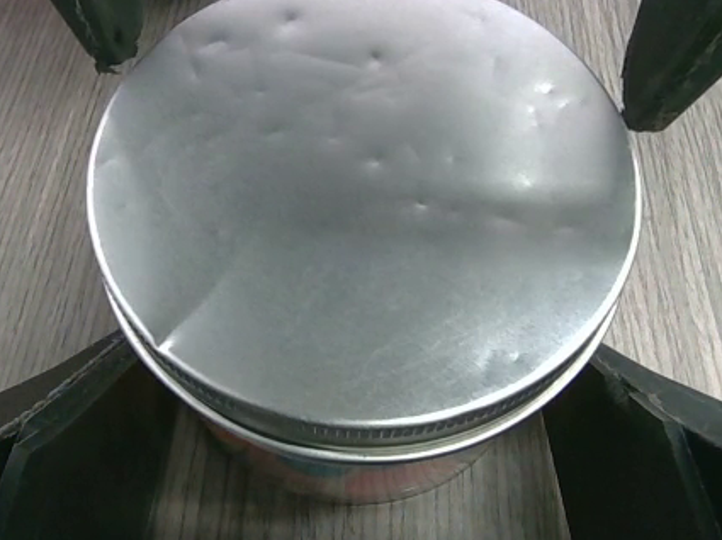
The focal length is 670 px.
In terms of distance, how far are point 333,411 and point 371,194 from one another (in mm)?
31

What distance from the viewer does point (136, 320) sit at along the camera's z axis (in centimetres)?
8.7

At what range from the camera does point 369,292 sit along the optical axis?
0.089m

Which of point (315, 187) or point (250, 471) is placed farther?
point (250, 471)

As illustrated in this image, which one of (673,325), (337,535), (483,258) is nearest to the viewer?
(483,258)

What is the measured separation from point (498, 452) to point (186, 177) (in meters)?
0.091

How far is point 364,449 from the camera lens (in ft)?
0.294

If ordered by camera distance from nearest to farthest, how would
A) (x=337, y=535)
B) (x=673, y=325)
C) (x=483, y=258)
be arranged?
(x=483, y=258)
(x=337, y=535)
(x=673, y=325)

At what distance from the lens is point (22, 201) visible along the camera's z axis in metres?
0.173

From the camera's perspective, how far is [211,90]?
103mm

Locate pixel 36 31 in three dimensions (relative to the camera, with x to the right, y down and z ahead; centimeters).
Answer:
(-9.9, -7.3, 20.2)

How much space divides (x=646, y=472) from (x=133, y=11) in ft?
0.357

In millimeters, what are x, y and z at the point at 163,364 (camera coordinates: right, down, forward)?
(-26, 12, 89)

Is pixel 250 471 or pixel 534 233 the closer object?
pixel 534 233

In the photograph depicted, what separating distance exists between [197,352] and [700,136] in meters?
0.165

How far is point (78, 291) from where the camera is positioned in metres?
0.162

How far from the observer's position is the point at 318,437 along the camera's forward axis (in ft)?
0.282

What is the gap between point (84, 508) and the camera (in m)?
0.097

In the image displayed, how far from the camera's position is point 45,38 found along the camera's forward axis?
201 mm

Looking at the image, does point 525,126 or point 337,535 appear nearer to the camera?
point 525,126

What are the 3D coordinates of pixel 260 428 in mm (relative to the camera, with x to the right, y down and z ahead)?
(-13, 21, 88)

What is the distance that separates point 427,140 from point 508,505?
0.083 metres

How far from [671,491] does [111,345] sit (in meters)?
0.093
